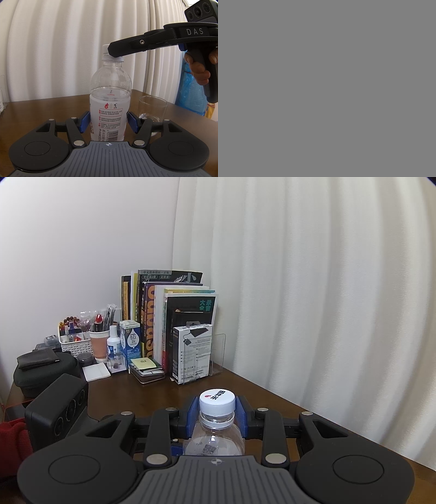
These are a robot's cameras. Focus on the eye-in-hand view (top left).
Of the two, the brown table seen at (x=41, y=107) and the blue bag seen at (x=190, y=95), which one is farther back?
a: the brown table
b: the blue bag
b
For this image, determine the depth of pixel (x=113, y=136).
a: 6.7 cm
b: 13.5 cm
b
How far is the blue bag seen at (x=190, y=95) away from pixel (x=177, y=149)?
a: 81.9 cm
b: 50.0 cm
c: 219.8 cm
d: 134.2 cm
d
